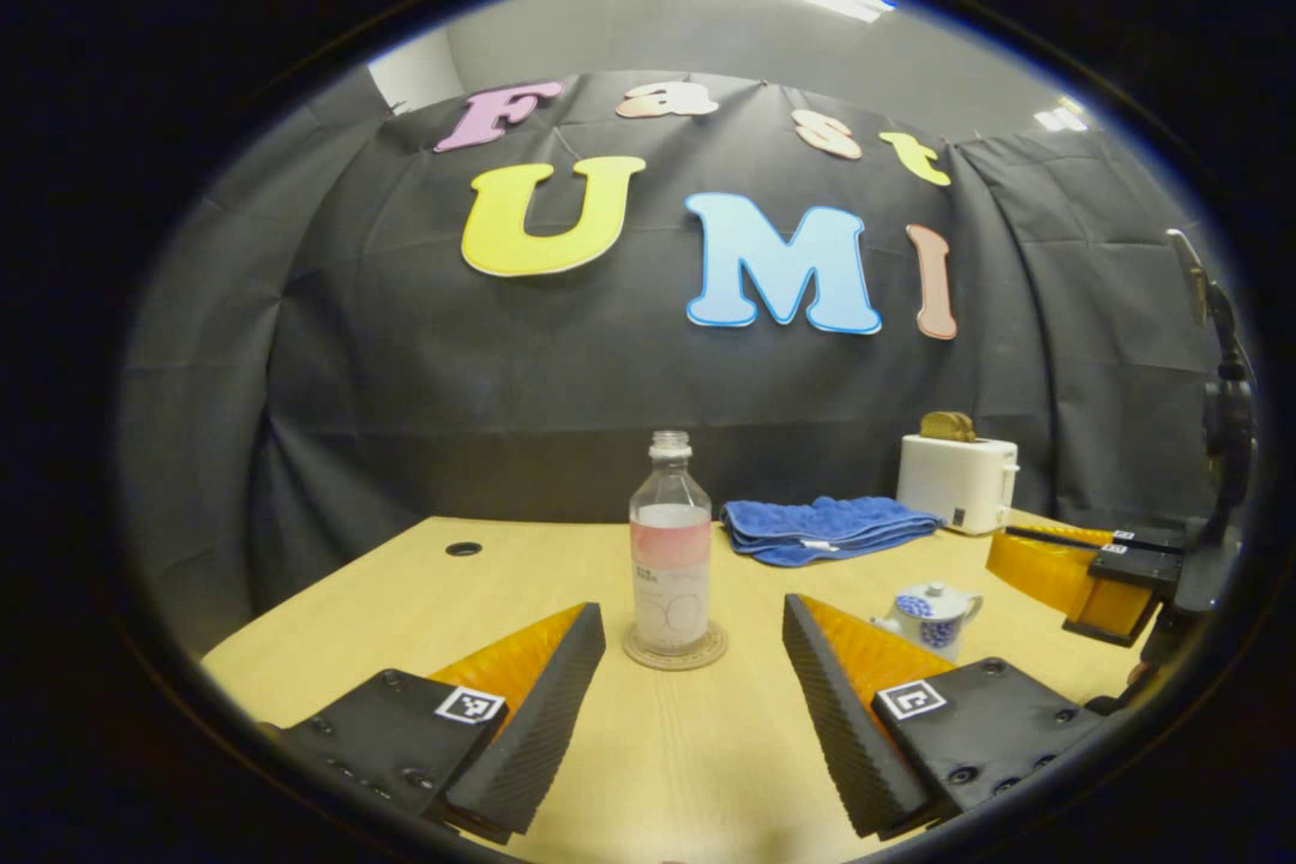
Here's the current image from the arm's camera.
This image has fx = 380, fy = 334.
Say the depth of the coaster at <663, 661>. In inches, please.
10.7 inches.

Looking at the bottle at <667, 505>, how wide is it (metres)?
0.058 metres.

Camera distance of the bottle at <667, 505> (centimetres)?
26.6 centimetres.

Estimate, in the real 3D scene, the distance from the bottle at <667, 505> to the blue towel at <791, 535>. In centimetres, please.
31.0 centimetres.

